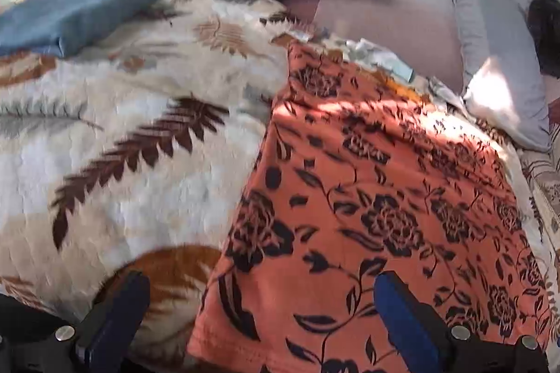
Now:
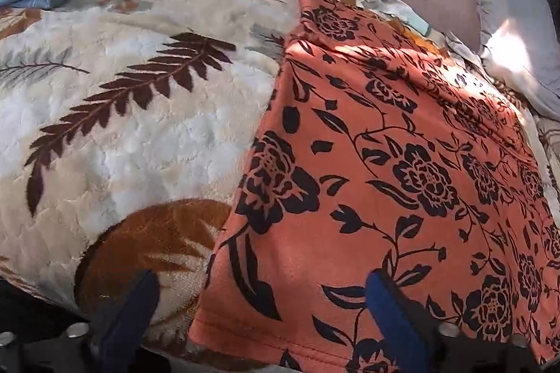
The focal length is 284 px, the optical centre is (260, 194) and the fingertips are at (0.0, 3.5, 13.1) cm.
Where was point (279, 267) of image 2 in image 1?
[259, 299]
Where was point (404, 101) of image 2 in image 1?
[378, 154]
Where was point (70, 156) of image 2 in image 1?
[91, 204]
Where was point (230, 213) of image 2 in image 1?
[220, 256]
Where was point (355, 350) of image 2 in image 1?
[323, 367]
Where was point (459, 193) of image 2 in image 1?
[426, 235]
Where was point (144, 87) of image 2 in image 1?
[151, 147]
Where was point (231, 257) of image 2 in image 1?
[221, 290]
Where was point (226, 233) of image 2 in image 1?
[217, 271]
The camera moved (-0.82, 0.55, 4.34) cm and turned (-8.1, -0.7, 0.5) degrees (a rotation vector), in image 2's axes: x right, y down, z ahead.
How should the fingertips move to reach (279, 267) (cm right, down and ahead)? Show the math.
Match in image 1: (259, 299)
Lens distortion: small
Without the rotation = (259, 299) rotated by (8.1, 0.7, -0.5) degrees = (263, 255)
Parallax in x = 263 - 279 = -16 px
Pixels from centre = 263 - 260 = 3 px
Depth = (focal length · move right - pixels from centre · move ahead) / parallax = (284 · (-0.82) - 3 · 4.34) / (-16) = (-232.88 - 13.02) / (-16) = -245.9 / (-16) = 15.4 cm
Right of the camera ≈ 1.1 cm
Down from the camera ≈ 4.1 cm
From the fingertips = (right, down, depth) - fingertips = (1.1, 4.1, 15.4) - (0.0, 3.5, 13.1) = (1.1, 0.6, 2.3) cm
Would closing now pinch that exact spot? no
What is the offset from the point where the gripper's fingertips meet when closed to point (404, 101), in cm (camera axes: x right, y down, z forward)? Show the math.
Match in image 1: (378, 154)
Lens distortion: too large to triangulate
Estimated depth ≈ 26.5 cm
Right of the camera ≈ 15.4 cm
Down from the camera ≈ -10.0 cm
From the fingertips = (right, down, depth) - fingertips = (15.4, -10.0, 26.5) - (0.0, 3.5, 13.1) = (15.4, -13.5, 13.4) cm
Would closing now pinch that exact spot? no
